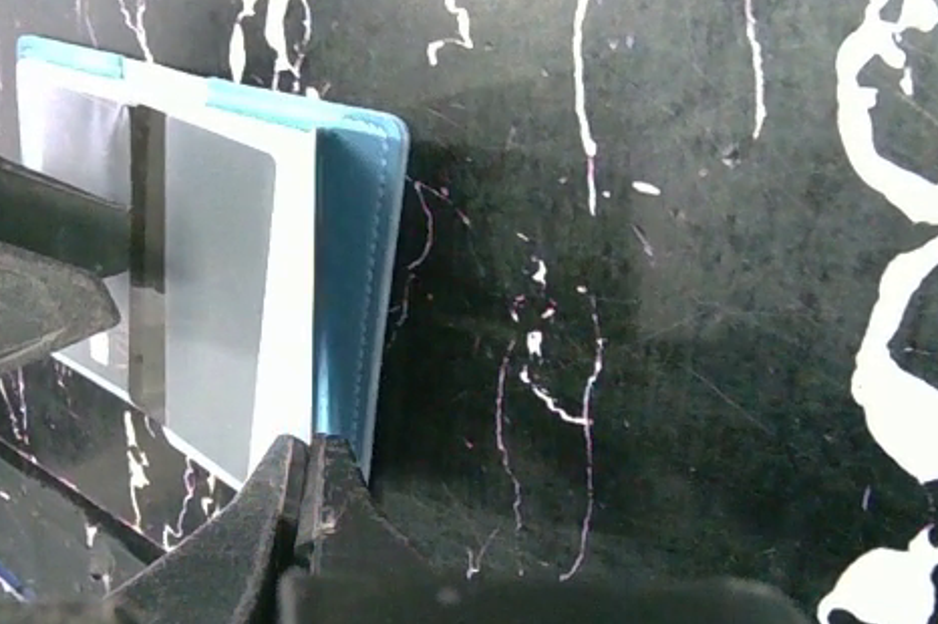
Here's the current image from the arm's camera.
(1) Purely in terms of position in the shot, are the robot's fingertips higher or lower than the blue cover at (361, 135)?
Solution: lower
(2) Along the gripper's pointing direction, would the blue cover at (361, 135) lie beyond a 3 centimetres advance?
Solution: yes
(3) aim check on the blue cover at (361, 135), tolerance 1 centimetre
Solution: no
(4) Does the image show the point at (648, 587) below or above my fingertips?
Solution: below
